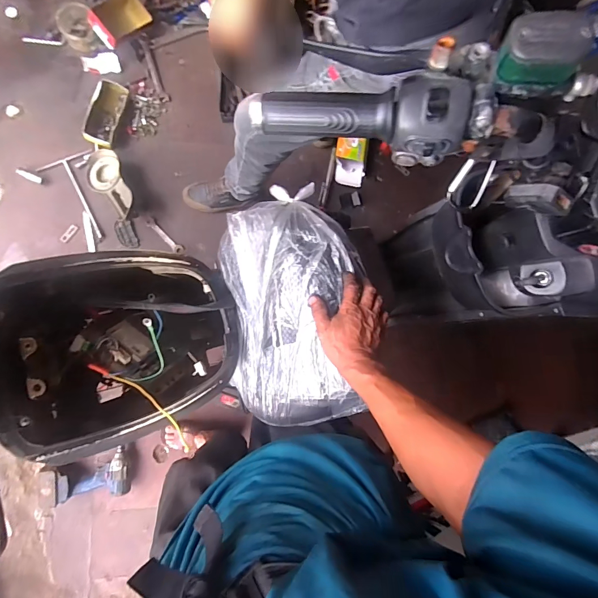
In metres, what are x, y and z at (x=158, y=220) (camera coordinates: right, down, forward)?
(-0.473, -0.267, 1.230)

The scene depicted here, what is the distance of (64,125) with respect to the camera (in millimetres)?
1196

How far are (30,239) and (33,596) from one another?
115.7 centimetres

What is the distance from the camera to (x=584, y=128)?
33.5cm

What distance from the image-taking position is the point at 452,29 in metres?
0.501

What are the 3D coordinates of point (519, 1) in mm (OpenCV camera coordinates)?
(872, -1179, 1443)

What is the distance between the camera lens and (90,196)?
3.935ft

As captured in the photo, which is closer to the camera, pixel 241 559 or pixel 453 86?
pixel 453 86

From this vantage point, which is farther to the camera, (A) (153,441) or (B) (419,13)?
(A) (153,441)

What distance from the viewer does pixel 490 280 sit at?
26.48 inches

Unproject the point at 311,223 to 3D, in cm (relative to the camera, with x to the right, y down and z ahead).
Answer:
(1.9, -11.8, 57.3)

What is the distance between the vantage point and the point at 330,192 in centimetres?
131.2

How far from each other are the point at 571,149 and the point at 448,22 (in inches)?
10.70

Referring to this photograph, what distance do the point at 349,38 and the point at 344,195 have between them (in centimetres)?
76.0

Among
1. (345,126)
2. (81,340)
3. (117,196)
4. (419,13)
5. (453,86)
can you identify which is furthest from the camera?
(117,196)

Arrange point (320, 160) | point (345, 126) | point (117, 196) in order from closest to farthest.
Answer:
point (345, 126) → point (117, 196) → point (320, 160)

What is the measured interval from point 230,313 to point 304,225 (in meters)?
0.187

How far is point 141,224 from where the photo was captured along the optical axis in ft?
3.974

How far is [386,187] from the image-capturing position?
1.296m

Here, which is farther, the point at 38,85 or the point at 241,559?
the point at 38,85

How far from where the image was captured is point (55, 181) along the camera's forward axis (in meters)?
1.195

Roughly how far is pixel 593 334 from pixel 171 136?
1.779 meters

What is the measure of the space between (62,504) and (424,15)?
1.498 meters
